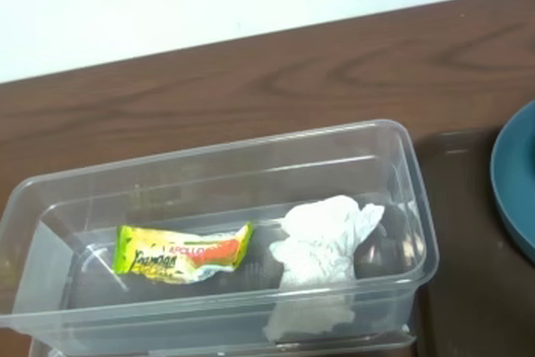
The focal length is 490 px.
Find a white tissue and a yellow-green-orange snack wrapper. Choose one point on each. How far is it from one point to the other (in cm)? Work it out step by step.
White tissue: pixel (328, 224), depth ≈ 39.5 cm
Yellow-green-orange snack wrapper: pixel (174, 257), depth ≈ 42.6 cm
Gap across the image ≈ 13.1 cm
Depth gap = 42.6 - 39.5 = 3.1 cm
Distance = √(gap across the image² + depth gap²) = √(13.1² + 3.1²) = 13.5 cm
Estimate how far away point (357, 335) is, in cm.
36.2
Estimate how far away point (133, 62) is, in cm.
65.7
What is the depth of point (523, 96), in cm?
46.3
